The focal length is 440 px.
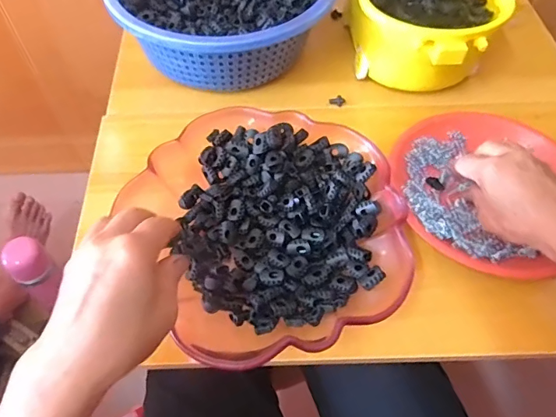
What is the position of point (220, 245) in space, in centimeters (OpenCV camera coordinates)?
(-5.5, 3.5, 41.7)

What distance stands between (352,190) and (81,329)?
27.6 cm

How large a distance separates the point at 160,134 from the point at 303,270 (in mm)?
243

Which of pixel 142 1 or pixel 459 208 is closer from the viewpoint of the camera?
pixel 459 208

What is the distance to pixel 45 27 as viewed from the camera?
0.74 meters

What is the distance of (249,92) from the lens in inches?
22.45

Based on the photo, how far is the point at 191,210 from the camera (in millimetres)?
429

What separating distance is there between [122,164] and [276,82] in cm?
23.4

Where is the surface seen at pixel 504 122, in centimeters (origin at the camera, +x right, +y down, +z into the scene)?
(24.3, -9.4, 49.7)

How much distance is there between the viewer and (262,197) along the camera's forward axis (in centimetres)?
42.6

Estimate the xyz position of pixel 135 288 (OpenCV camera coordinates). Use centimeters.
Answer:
(-8.2, 4.5, 24.9)

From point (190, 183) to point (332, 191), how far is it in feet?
0.47

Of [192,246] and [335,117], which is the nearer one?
[192,246]

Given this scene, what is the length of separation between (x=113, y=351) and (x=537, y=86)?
22.50 inches

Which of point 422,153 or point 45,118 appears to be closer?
point 422,153

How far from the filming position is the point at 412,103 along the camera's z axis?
0.58 meters

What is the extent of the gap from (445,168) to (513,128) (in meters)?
0.09

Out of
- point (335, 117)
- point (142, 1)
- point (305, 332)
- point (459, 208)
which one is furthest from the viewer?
point (335, 117)

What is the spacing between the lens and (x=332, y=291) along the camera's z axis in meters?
0.39

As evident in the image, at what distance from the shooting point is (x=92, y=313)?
234mm

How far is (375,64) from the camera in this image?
1.723 ft

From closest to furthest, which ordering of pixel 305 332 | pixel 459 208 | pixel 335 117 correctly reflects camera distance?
pixel 305 332
pixel 459 208
pixel 335 117

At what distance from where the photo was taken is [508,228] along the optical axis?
38.2 centimetres
